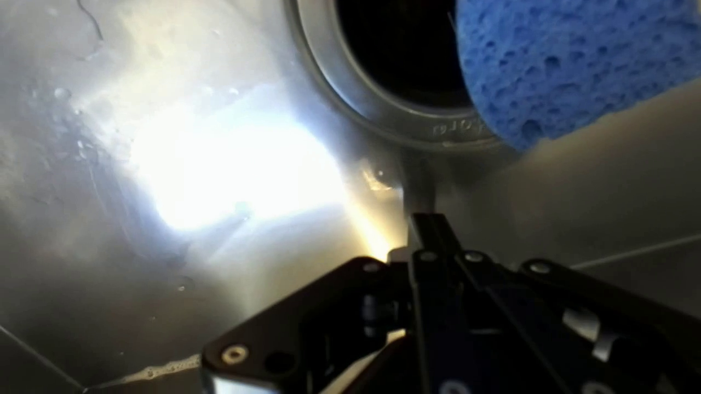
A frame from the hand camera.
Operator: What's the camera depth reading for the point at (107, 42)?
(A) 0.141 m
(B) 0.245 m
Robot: (A)
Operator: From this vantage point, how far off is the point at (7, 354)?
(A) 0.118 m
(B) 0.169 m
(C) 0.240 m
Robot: (C)
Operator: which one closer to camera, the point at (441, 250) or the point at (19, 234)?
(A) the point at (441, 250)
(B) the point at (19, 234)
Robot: (A)
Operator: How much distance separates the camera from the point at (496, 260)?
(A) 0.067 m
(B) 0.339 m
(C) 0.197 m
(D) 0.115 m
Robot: (C)
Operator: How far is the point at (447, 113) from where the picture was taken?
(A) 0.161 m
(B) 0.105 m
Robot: (A)
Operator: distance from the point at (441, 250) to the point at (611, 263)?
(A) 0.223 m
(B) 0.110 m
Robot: (B)
